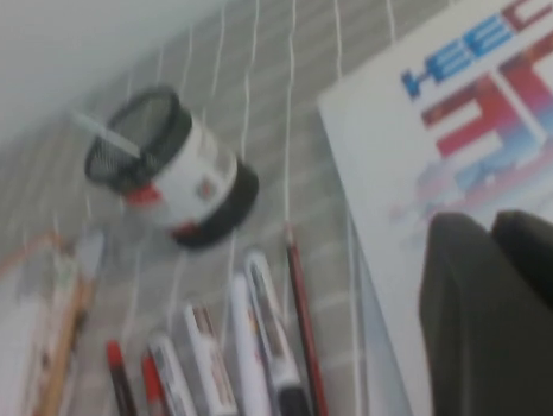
When adding a border on one side to centre the white HEEC booklet @ (476, 132), which side gets the border, right or left? right
If this photo were rotated 90 degrees clockwise, would the white HEEC booklet @ (476, 132) end up nearer the bottom or top? bottom
